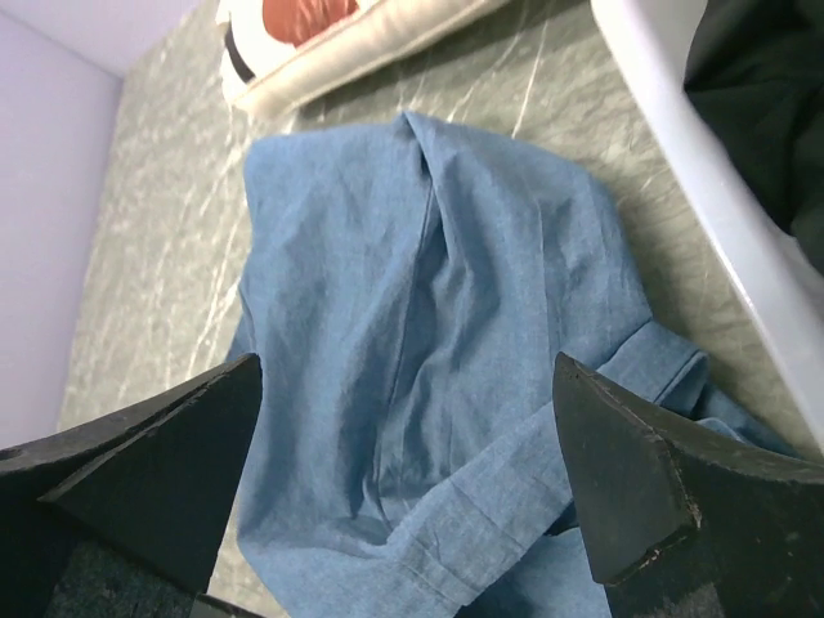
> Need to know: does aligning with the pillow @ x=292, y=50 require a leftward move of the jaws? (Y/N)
Y
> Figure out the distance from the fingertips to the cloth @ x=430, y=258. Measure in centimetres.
11.5 cm
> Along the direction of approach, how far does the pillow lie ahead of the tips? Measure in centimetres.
29.0 cm
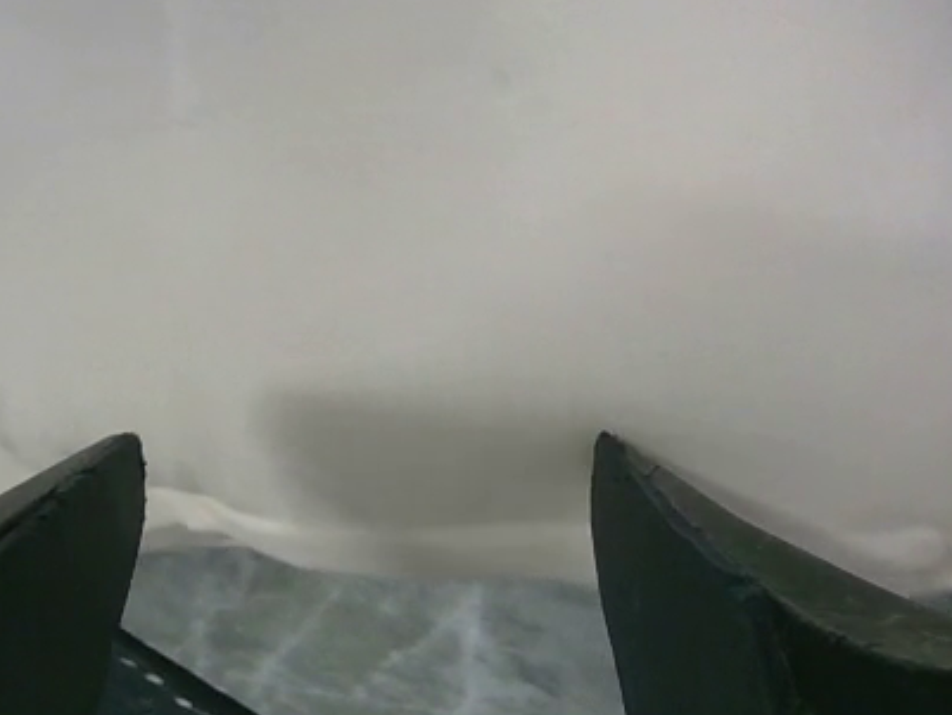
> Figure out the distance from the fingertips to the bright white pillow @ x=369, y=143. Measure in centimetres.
5.5 cm
